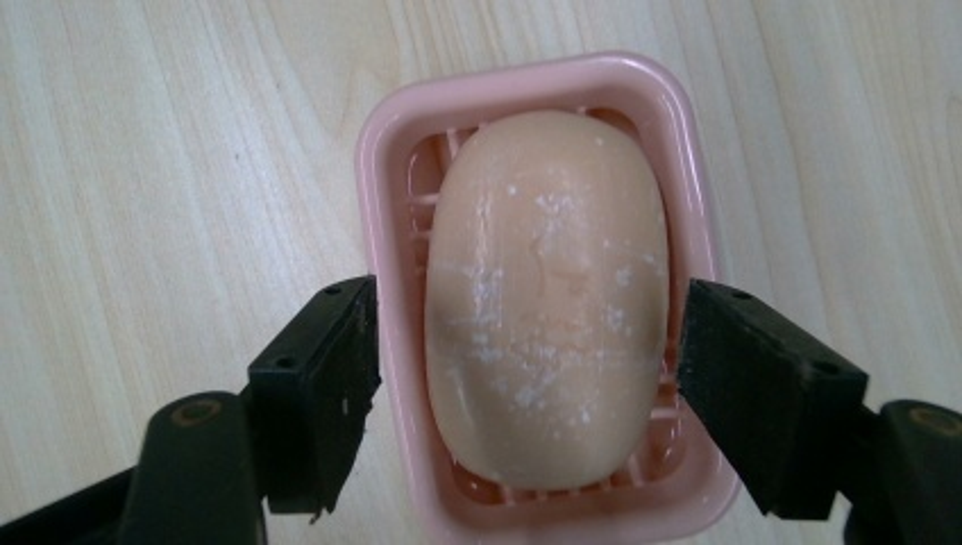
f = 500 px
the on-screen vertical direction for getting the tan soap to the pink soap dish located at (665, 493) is down
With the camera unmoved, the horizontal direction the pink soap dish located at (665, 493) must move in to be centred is left.
